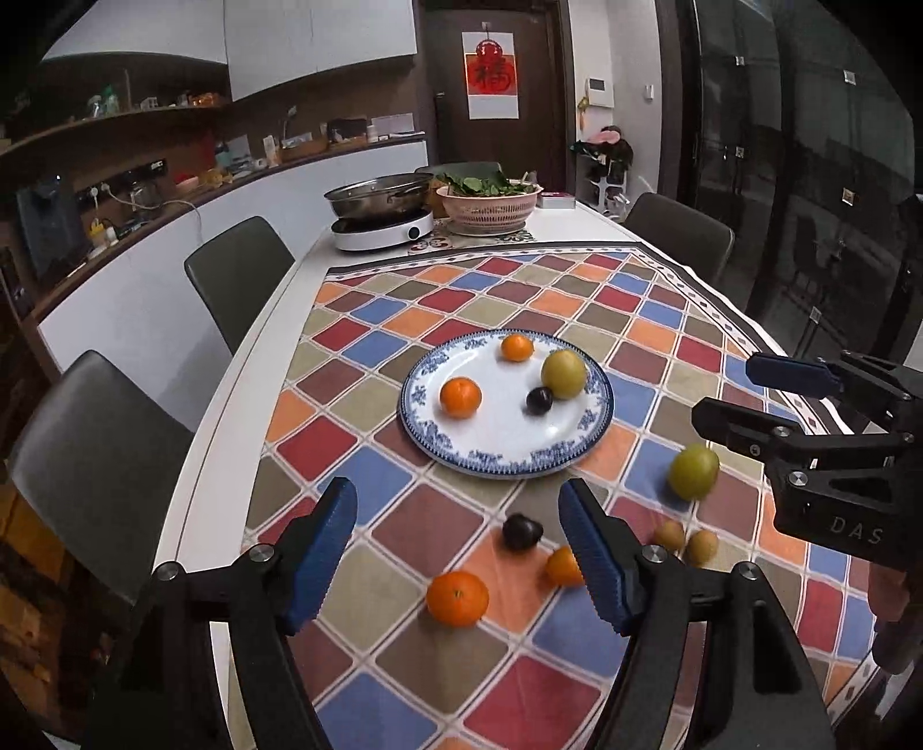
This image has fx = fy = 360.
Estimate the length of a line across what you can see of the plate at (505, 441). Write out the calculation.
Actual size ≈ 21.5 cm
Edge pixels: (398, 403), (612, 403)
Apparent size = 612 - 398 = 214 px
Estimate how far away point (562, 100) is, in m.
1.64
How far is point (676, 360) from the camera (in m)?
0.39
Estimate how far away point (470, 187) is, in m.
0.77
